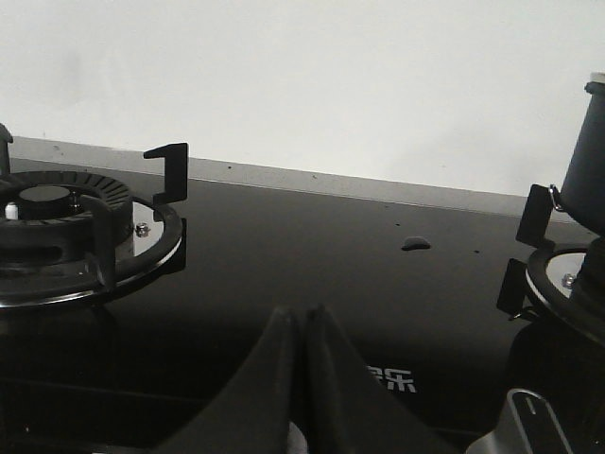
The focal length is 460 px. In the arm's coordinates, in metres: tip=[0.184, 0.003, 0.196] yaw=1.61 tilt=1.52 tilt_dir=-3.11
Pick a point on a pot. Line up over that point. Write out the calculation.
Pot: at (588, 156)
Where the gripper would land: below the image
Offset right in the image ≈ 0.181 m
Offset up in the image ≈ 0.187 m
Image right, in the arm's axes = (cos(yaw), sin(yaw)) = (cos(1.61), sin(1.61)) = (-0.039, 0.999)
Image up, in the arm's axes = (-sin(yaw), cos(yaw)) = (-0.999, -0.039)
Move = offset right * image right + offset up * image up = 0.181 * (-0.039, 0.999) + 0.187 * (-0.999, -0.039) = (-0.194, 0.174) m
New position = tip + move = (0.184, 0.003) + (-0.194, 0.174) = (-0.010, 0.177) m
Distance to move = sqrt((-0.194)^2 + 0.174^2) = 0.261 m
Already lined up (within 0.02 m)? 0.261 >= 0.02, so no
